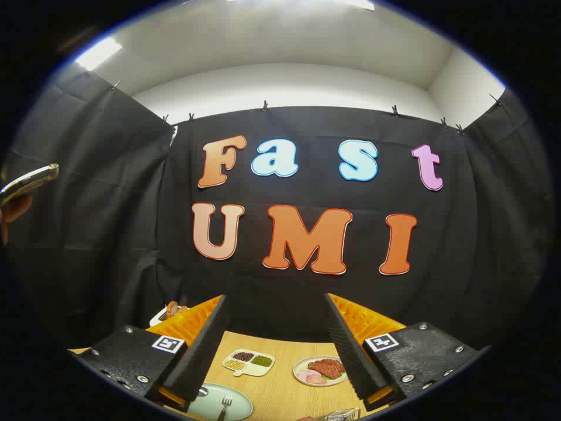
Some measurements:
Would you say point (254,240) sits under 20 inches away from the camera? no
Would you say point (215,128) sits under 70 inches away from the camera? yes
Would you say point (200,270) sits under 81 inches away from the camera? yes
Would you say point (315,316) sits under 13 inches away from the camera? no
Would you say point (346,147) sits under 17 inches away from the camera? no
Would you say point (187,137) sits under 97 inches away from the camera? yes
